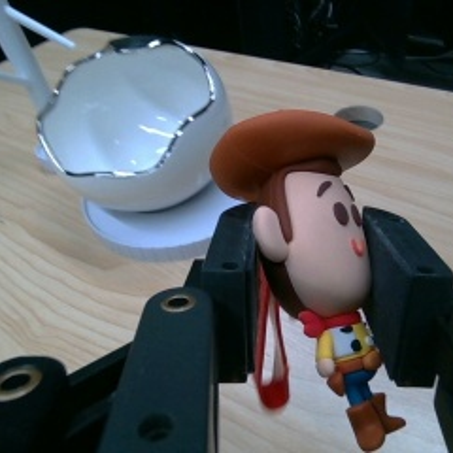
<question>Distance of the eggshell bowl at column 134, row 121 relative to the small cowboy figurine at column 282, row 157 (cm)? Return JSON.</question>
<answer>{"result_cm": 29.1}</answer>
<question>Need depth of the eggshell bowl from the camera. I need it in cm. Return JSON.</question>
<answer>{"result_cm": 35.4}</answer>
<question>Tell me how wide the eggshell bowl is. I need it in cm. Return JSON.</question>
<answer>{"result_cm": 12.6}</answer>
<question>How far from the camera would you say the small cowboy figurine is (cm)? Return JSON.</question>
<answer>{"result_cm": 10.1}</answer>
